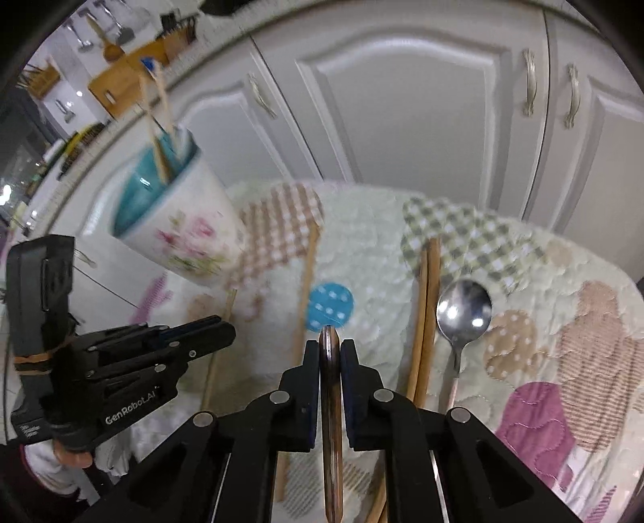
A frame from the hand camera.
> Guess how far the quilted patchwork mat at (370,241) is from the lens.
~20.3 cm.
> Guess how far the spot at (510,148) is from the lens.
~26.1 cm.
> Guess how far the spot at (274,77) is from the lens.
~31.4 cm.
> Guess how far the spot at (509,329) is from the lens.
~13.1 cm.
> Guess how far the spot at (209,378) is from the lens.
~19.1 cm.
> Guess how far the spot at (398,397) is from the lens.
~7.7 cm.
